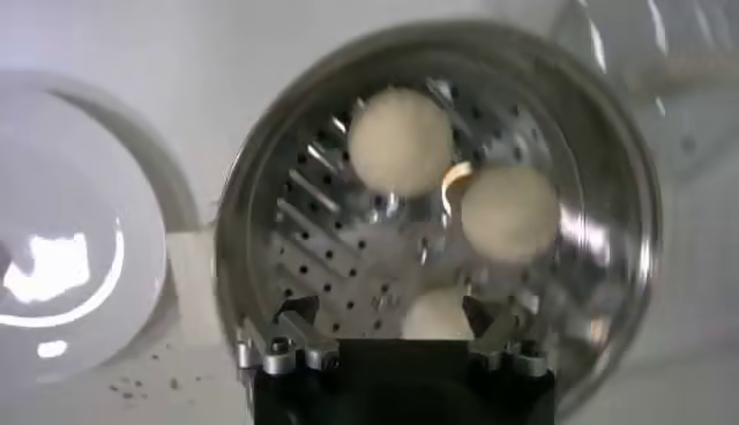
**From the camera's point of view, is the point at (x=173, y=377) or the steamer at (x=254, y=232) farther away?**
point at (x=173, y=377)

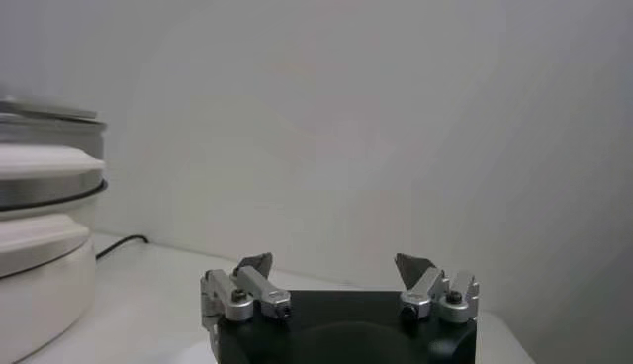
**From the camera's point of view, is the steamer at (x=40, y=189) or the point at (x=232, y=106) farther away?**
point at (x=232, y=106)

